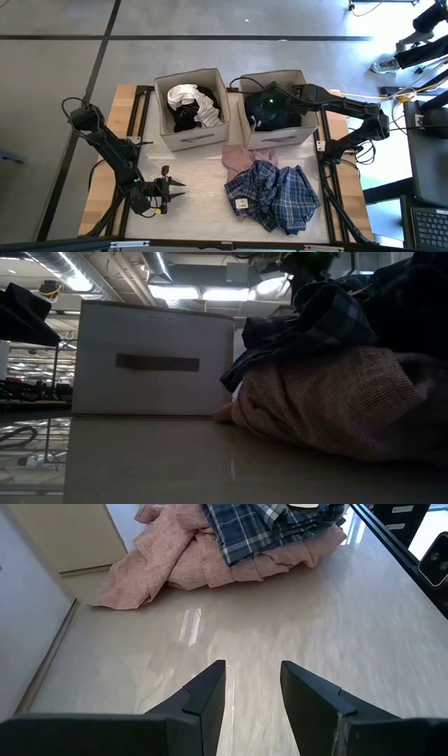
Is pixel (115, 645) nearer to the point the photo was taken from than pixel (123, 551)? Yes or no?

Yes

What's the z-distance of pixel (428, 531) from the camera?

Roughly 22.4 inches.

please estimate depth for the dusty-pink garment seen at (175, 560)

That's 11.6 inches.

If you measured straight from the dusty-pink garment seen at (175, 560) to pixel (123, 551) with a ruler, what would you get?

That's roughly 4.5 inches.

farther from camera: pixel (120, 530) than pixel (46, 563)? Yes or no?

Yes

